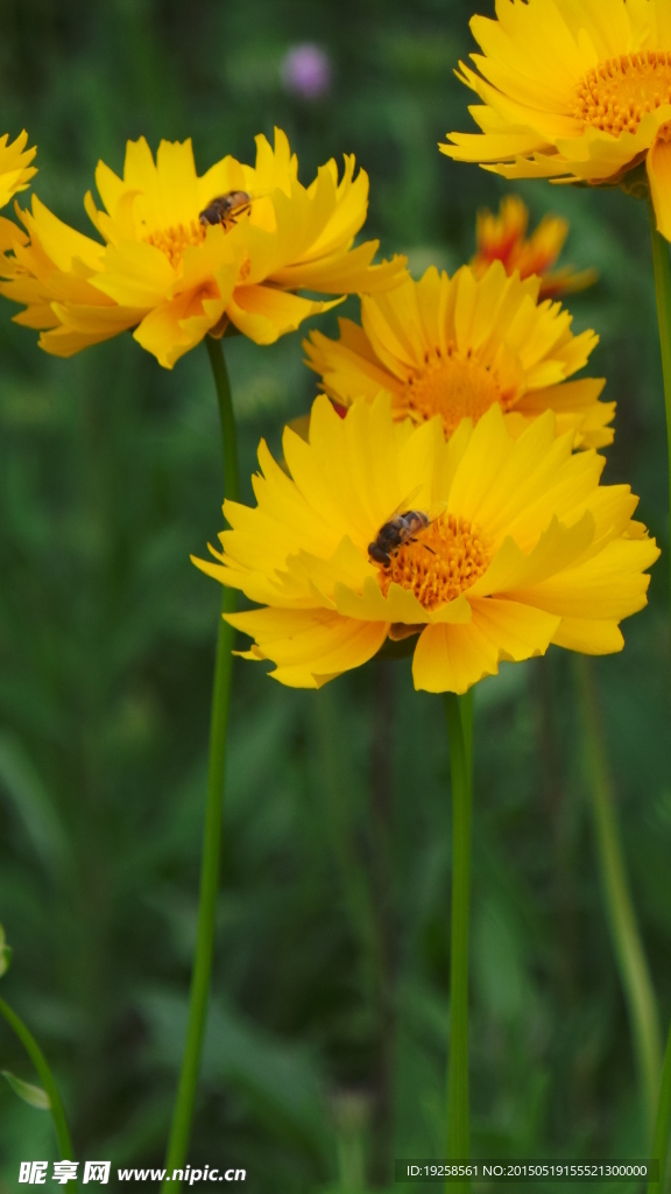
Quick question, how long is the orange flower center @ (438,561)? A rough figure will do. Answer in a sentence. I'd put the orange flower center @ (438,561) at 14 millimetres.
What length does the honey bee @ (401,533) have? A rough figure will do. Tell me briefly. 11 millimetres end to end.
